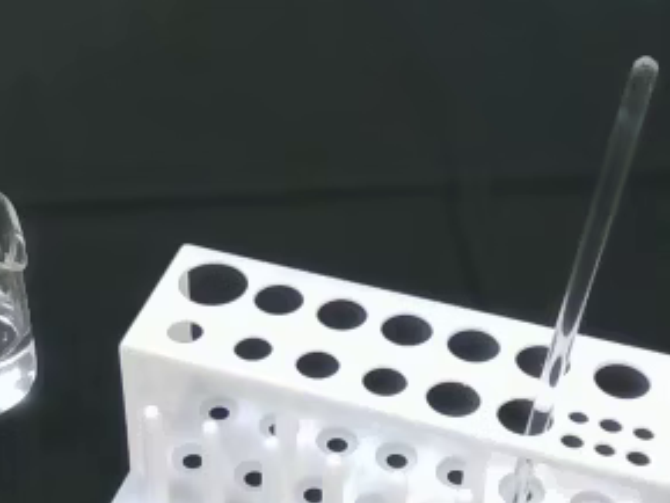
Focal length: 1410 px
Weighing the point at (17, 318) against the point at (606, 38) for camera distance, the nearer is the point at (17, 318).
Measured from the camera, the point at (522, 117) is 872 mm away.
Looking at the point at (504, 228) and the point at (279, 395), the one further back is the point at (504, 228).
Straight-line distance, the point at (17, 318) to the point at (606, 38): 464 mm.
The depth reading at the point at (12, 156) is 829 mm.
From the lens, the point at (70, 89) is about 883 mm away.
